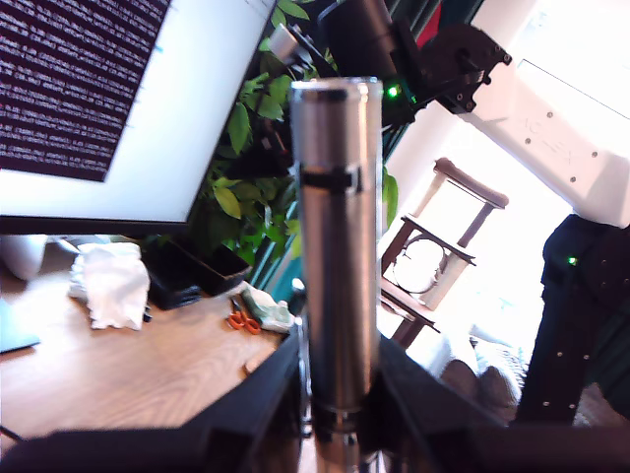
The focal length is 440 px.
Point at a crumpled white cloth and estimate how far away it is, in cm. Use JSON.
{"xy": [111, 281], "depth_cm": 55.1}
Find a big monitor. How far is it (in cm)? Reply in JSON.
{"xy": [109, 109], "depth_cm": 41.5}
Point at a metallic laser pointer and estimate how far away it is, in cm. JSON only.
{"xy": [337, 237], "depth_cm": 8.7}
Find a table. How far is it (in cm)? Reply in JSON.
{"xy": [119, 370], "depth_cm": 48.0}
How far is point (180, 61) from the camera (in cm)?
46.2
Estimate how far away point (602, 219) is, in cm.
45.0
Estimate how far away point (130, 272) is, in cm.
57.8
